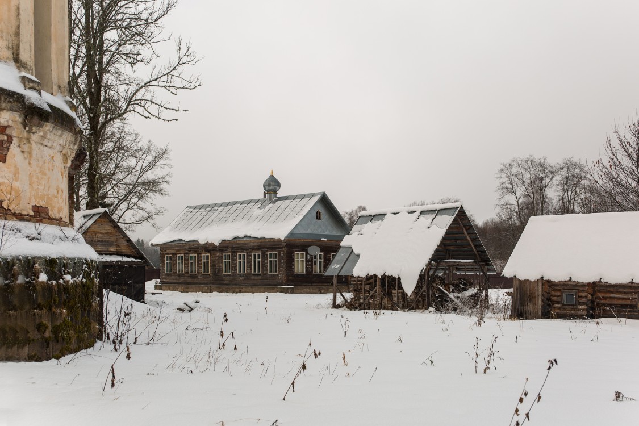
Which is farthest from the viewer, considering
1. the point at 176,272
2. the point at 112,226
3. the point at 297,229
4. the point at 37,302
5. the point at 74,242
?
the point at 176,272

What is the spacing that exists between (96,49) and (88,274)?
38.3ft

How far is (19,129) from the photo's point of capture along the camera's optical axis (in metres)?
6.44

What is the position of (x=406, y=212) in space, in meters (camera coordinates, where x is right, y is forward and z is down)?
(3.09, 18.56, -0.01)

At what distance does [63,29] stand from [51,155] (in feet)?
7.87

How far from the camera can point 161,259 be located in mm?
34312

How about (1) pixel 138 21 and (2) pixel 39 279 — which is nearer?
(2) pixel 39 279

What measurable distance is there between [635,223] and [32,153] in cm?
1444

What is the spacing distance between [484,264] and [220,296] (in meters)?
12.7

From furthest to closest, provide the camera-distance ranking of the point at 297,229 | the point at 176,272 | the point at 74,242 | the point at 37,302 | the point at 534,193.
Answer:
the point at 534,193
the point at 176,272
the point at 297,229
the point at 74,242
the point at 37,302

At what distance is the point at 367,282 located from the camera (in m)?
17.8

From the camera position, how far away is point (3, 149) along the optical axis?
6.25 metres

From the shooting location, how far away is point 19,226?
20.5 ft

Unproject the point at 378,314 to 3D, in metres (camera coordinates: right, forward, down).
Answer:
(1.57, 13.98, 2.72)

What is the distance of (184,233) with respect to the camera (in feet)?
109

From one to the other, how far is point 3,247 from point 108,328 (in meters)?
3.34

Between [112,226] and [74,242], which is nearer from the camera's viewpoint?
[74,242]

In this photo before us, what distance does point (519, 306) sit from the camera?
14.5m

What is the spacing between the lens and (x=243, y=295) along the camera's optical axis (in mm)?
25969

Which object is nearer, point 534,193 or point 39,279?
point 39,279

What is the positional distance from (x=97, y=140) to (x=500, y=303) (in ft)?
54.6

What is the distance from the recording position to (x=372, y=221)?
19.3 metres

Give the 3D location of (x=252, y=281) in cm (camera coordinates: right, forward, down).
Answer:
(-370, 2877, 377)
